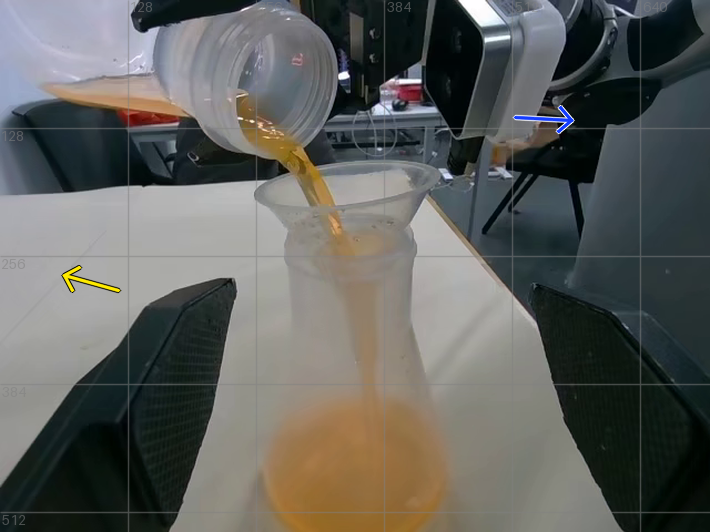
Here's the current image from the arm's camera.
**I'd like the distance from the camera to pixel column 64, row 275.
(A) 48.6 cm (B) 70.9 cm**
(A)

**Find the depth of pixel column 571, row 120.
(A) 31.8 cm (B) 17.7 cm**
(A)

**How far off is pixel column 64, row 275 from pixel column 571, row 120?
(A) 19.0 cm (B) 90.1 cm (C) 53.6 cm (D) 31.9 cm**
(C)

